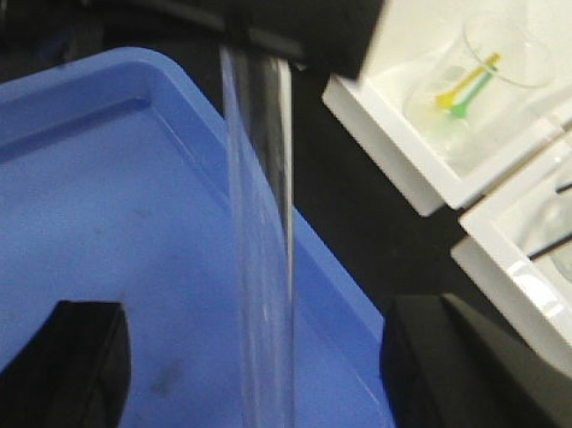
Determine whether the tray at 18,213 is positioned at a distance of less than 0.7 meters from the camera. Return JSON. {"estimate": true}
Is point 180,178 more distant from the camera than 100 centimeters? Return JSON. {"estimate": false}
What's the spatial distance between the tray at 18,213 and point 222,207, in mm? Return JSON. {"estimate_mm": 133}
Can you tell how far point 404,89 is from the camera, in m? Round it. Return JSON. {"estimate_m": 0.53}
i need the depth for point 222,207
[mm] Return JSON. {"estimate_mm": 419}
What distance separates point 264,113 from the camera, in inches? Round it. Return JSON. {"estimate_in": 6}
